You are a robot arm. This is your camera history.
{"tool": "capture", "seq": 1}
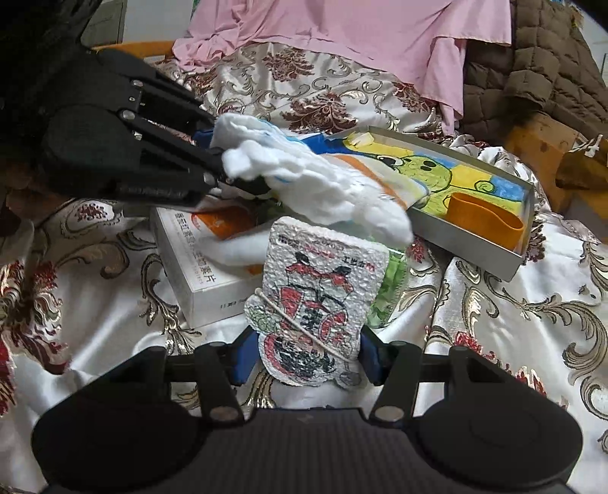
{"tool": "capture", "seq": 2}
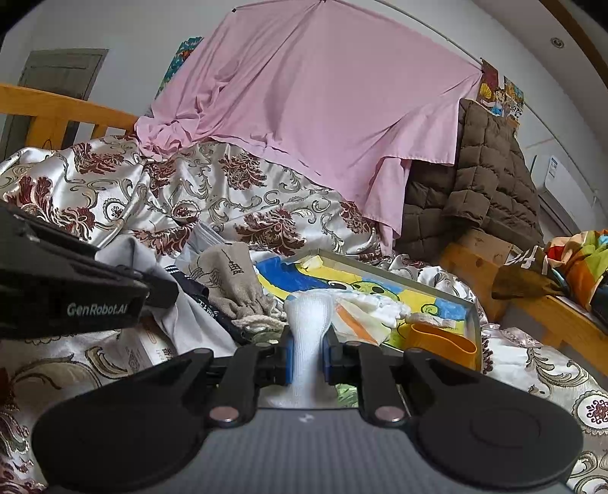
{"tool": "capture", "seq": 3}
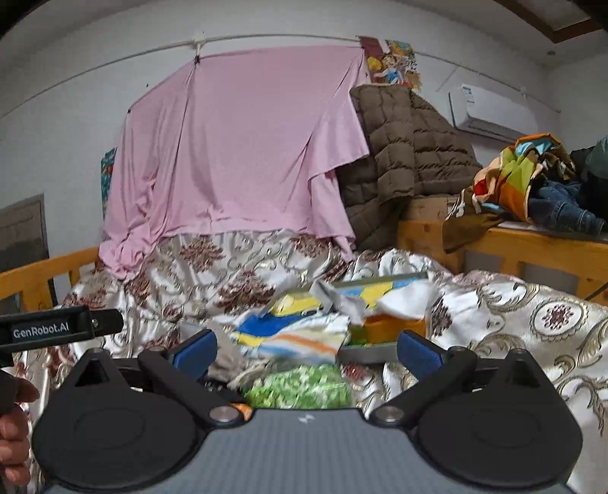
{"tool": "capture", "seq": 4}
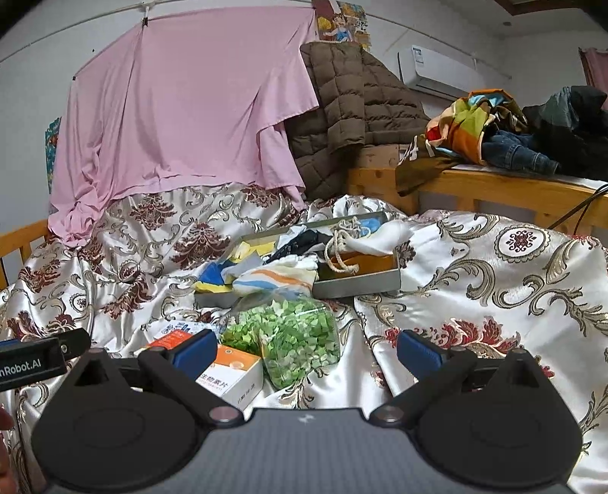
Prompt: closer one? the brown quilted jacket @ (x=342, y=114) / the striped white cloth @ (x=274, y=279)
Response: striped white cloth

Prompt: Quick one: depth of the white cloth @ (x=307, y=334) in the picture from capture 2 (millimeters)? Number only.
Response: 125

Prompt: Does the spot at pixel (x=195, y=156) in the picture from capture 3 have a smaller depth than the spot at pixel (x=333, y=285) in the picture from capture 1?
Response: no

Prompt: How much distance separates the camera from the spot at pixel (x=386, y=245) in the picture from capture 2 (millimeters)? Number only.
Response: 828

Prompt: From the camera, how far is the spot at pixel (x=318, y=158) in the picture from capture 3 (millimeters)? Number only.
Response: 997

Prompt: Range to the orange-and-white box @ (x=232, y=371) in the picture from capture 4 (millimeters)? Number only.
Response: 256

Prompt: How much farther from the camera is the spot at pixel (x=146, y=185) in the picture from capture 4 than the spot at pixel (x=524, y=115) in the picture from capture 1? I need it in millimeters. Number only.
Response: 348

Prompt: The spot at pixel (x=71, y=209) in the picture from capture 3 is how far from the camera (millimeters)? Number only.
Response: 1128

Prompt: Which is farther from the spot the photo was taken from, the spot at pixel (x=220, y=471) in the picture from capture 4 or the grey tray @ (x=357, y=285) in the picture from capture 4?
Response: grey tray @ (x=357, y=285) in the picture from capture 4

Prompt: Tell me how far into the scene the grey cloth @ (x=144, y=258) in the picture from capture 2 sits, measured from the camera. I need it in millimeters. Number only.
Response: 140

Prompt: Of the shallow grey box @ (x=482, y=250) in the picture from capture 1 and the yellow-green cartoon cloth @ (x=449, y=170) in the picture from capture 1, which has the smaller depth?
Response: shallow grey box

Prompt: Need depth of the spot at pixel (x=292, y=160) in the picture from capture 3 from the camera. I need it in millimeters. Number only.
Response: 1232

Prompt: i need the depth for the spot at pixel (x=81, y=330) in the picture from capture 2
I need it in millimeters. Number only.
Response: 62

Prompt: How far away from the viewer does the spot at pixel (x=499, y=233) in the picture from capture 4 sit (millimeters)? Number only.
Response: 330

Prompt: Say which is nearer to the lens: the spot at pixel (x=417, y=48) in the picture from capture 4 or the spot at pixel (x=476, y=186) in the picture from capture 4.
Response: spot at pixel (x=476, y=186) in the picture from capture 4

